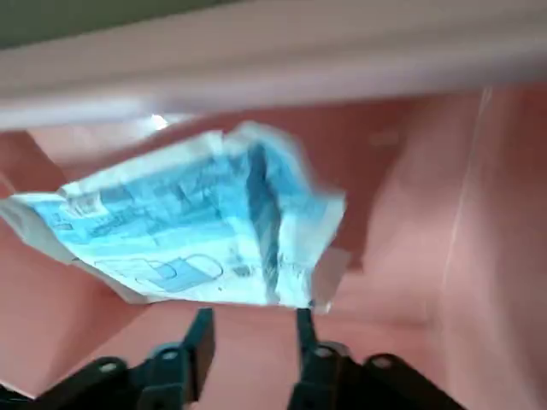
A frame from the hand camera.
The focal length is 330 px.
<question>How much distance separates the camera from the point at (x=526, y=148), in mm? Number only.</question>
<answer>120</answer>
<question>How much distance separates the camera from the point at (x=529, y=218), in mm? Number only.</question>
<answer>123</answer>
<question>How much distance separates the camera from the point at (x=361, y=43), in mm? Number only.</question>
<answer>99</answer>
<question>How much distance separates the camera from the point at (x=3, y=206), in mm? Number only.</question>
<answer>208</answer>
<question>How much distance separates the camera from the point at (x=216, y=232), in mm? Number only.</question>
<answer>178</answer>
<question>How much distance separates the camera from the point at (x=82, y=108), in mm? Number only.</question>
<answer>120</answer>
